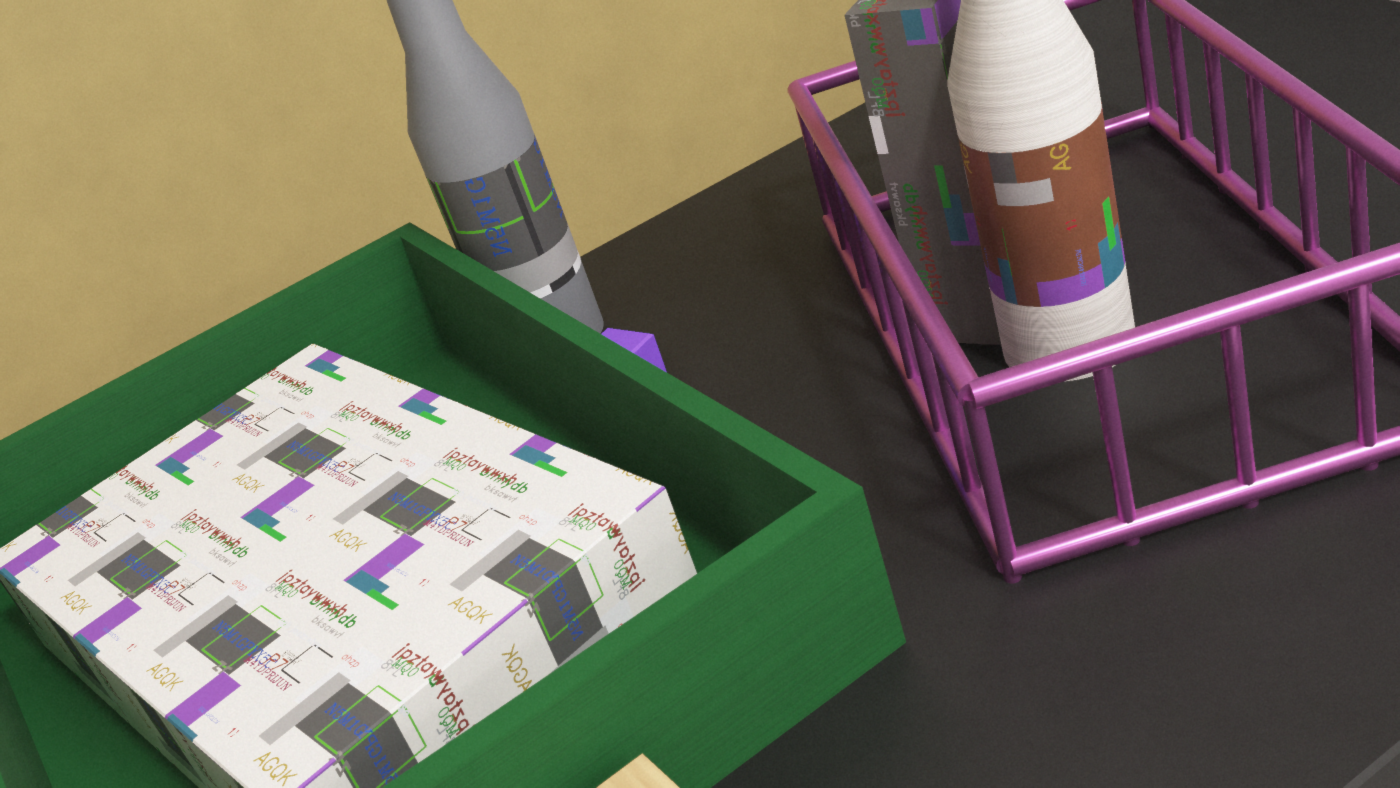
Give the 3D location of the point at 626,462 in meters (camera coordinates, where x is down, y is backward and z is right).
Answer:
(0.032, -0.701, -0.034)

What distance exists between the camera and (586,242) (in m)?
1.278

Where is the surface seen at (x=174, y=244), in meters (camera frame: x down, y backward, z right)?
(-0.108, -1.102, -0.381)

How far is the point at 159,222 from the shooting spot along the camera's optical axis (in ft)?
3.579

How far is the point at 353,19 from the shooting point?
3.650ft

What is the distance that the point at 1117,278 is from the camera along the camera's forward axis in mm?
659

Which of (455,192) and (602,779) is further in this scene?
(455,192)

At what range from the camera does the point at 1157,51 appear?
929 mm

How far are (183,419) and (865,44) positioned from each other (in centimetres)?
40.4

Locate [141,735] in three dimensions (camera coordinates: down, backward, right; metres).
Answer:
(0.146, -0.648, -0.238)

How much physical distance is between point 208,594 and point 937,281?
350 millimetres

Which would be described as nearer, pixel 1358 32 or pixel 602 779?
pixel 602 779

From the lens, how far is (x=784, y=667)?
53.8 centimetres

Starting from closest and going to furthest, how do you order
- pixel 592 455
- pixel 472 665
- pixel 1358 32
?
pixel 472 665 < pixel 592 455 < pixel 1358 32

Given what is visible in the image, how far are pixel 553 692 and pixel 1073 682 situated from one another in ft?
0.598

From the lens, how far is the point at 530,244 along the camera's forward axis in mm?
783

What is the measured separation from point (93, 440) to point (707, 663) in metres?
0.408

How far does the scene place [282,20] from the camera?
108.7 centimetres

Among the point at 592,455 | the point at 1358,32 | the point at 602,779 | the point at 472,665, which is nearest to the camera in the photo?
the point at 602,779

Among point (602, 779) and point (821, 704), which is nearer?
point (602, 779)

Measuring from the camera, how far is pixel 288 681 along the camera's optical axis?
0.557 metres

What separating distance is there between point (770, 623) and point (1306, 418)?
0.802ft

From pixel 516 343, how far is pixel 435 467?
0.115m
